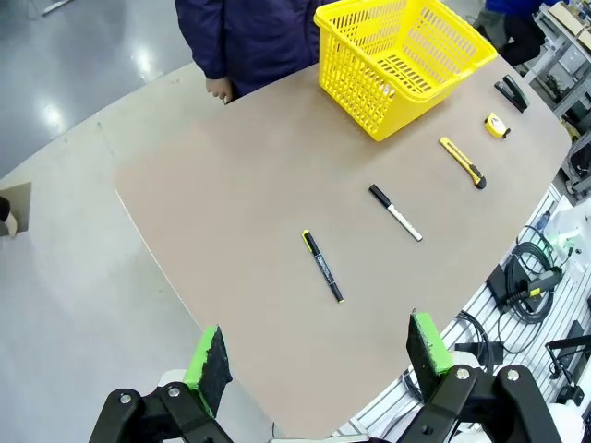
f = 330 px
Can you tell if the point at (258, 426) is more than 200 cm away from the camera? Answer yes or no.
No.
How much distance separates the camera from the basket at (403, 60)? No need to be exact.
75 cm from the camera.
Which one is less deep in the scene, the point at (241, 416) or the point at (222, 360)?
It looks like the point at (222, 360) is nearer.
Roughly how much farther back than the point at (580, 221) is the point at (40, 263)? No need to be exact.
52 cm farther.
